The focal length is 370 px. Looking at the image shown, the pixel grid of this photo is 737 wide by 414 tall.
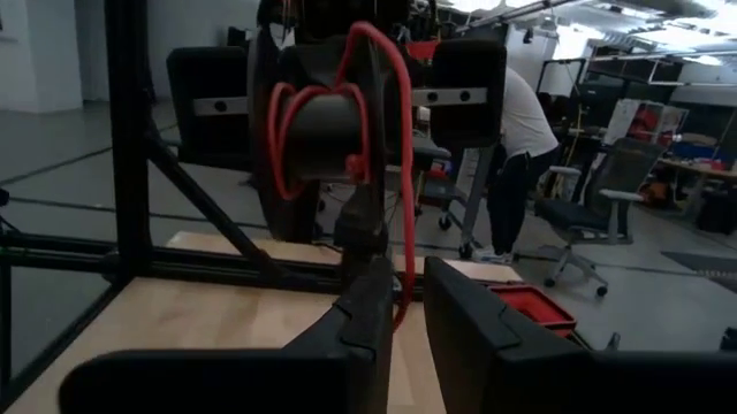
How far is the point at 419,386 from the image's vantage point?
0.48 meters

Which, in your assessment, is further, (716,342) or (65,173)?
(65,173)

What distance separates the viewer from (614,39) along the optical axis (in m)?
4.83

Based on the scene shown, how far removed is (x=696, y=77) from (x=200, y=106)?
21.564 ft

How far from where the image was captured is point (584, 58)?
4941mm

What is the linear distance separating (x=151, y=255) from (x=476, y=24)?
18.224ft

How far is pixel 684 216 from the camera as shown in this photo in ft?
16.12

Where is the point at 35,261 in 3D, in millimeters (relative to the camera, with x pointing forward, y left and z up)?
(572, 521, -82)

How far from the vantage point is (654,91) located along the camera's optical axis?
5.13m

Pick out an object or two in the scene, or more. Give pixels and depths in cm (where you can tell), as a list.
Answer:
- person (518, 150): 262.5 cm
- cord (405, 173)

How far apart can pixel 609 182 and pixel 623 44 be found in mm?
3392

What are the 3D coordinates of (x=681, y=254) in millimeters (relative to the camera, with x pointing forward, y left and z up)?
(3764, -3152, -470)

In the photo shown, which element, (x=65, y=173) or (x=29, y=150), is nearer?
(x=65, y=173)

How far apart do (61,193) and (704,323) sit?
14.882 feet

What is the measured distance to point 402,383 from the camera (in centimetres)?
48.0

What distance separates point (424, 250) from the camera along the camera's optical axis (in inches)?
112.69

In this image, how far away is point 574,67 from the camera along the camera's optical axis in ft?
16.16

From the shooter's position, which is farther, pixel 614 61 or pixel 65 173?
pixel 614 61
